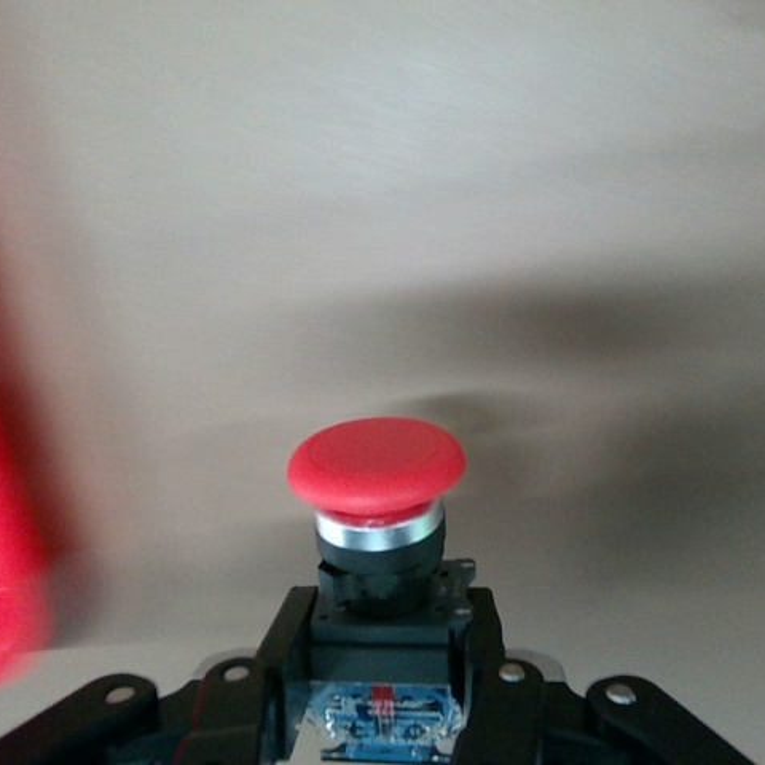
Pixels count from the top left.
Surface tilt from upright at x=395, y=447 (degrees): 9°
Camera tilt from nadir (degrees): 18°
